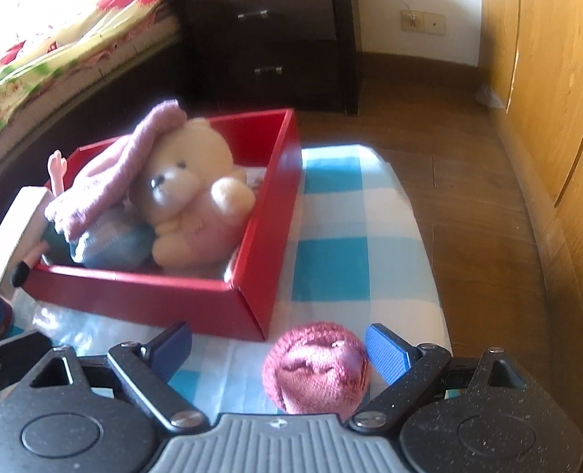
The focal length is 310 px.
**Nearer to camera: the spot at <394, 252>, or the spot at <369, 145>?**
The spot at <394, 252>.

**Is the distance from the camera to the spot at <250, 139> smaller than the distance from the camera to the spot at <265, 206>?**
No.

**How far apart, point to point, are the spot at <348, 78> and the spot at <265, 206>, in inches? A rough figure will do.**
31 in.

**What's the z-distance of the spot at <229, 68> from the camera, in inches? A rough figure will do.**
35 in.

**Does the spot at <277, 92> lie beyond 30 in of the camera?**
Yes.

